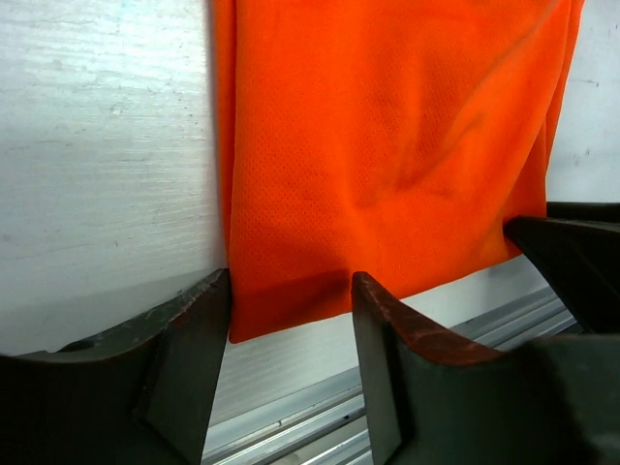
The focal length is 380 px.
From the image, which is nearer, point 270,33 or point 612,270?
point 270,33

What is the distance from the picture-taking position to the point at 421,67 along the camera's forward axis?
0.512 feet

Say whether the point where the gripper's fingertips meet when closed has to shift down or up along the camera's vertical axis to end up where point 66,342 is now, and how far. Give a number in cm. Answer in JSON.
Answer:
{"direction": "down", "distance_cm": 1.9}

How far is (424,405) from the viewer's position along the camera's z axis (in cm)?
6.1

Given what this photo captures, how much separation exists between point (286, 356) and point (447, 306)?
0.379 ft

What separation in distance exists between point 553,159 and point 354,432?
229 millimetres

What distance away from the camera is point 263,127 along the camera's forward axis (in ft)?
0.438

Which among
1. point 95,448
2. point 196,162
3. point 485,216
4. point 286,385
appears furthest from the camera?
point 485,216

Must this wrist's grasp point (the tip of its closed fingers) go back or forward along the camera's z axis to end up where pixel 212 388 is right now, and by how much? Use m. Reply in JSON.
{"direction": "back", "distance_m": 0.021}

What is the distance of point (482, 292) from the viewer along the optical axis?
0.256m

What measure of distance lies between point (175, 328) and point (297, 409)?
129 millimetres

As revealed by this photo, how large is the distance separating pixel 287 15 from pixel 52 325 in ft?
0.426

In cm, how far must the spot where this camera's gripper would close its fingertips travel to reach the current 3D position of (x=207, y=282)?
3.3

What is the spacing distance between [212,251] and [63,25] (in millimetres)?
83

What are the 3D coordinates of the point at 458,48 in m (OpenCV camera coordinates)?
(0.068, -0.082, 0.164)

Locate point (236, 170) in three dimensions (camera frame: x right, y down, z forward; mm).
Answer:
(-23, -24, 136)

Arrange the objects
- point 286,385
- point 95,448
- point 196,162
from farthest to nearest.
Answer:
1. point 286,385
2. point 196,162
3. point 95,448

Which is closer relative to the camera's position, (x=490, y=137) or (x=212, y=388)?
(x=212, y=388)

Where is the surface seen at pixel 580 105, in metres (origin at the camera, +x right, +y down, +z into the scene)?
(0.198, -0.093, 0.267)

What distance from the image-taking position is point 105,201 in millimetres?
122

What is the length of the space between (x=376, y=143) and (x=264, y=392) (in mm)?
122

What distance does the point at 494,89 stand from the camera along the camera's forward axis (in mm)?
186

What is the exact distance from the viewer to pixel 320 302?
0.162 metres

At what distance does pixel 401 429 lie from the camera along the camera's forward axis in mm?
75

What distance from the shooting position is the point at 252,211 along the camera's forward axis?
0.455 ft

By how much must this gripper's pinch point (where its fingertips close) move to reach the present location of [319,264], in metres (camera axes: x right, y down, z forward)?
(0.012, -0.005, 0.004)

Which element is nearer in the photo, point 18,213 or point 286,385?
point 18,213
